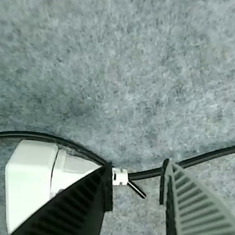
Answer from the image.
Estimate depth: the spot at x=186, y=207. Approx. 95 millimeters
At what distance from the camera does the spot at x=153, y=98 appear? Approx. 150 millimeters
what's the real distance the spot at x=120, y=146 to the spot at x=76, y=46 Approx. 57 millimeters
